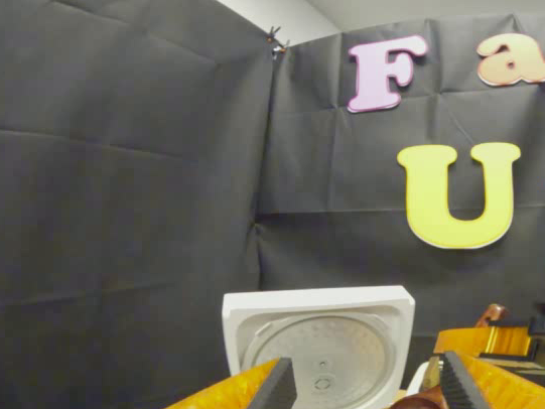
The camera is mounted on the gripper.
Question: 3 m: is the point at (289, 122) farther than that from the camera?
Answer: No.

Question: Need depth of the point at (300, 347) from the camera. In m, please. Just the number.
Answer: 0.394

Question: the point at (128, 276) or the point at (180, 213) nearer to camera
Answer: point at (128, 276)

Question: What's the range from the camera to the point at (297, 201) (m)? Just the number.
Answer: 1.113

